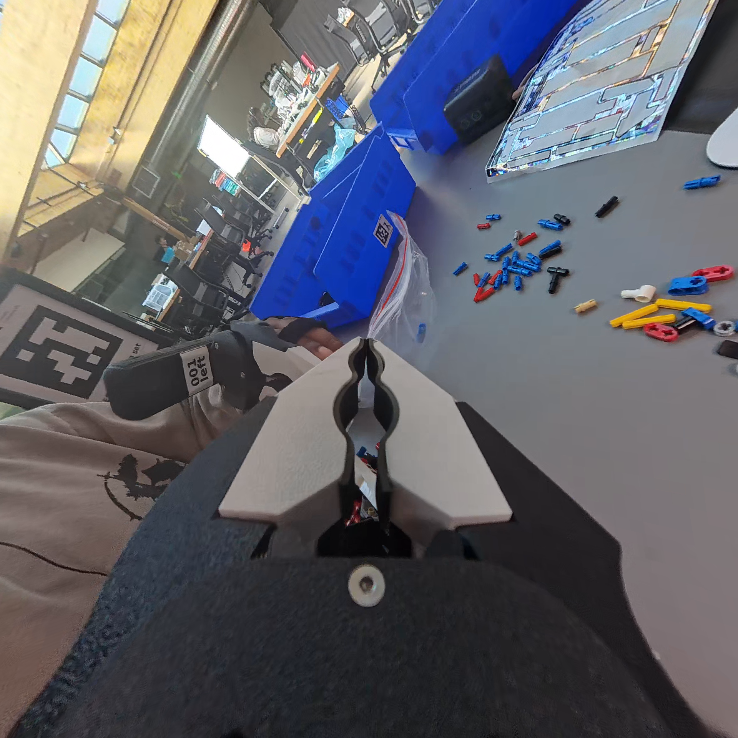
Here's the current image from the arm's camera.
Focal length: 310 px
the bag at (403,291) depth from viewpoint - 15 cm
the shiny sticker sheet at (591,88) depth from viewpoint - 29 cm
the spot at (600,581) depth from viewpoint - 5 cm
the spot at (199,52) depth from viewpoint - 484 cm
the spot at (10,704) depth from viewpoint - 22 cm
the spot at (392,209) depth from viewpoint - 47 cm
